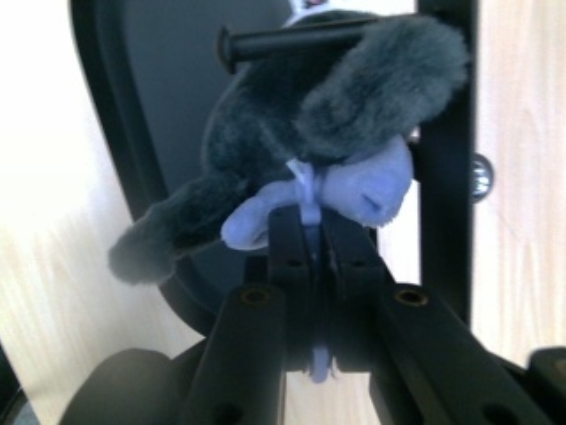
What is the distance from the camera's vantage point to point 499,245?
0.938 ft

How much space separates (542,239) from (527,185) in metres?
0.046

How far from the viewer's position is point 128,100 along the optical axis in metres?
0.245

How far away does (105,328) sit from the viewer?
0.305m

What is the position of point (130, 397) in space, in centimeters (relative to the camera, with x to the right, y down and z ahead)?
(-2.2, 2.6, 5.3)

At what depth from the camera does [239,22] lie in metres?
0.234

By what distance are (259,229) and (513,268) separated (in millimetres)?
261

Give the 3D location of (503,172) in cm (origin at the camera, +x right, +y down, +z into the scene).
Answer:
(15.3, -2.8, 26.9)

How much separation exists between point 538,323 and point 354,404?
16.3 centimetres

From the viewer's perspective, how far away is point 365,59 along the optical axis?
8.6cm

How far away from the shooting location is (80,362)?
31.7cm

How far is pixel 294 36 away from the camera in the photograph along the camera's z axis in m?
0.088

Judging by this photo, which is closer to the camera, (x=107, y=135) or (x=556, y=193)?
(x=107, y=135)

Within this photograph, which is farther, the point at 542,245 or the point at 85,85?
the point at 542,245

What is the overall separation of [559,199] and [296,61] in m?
0.266

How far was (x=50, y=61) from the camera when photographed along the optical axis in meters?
0.240

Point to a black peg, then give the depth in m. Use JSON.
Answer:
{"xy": [255, 39], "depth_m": 0.089}

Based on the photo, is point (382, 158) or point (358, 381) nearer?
point (382, 158)
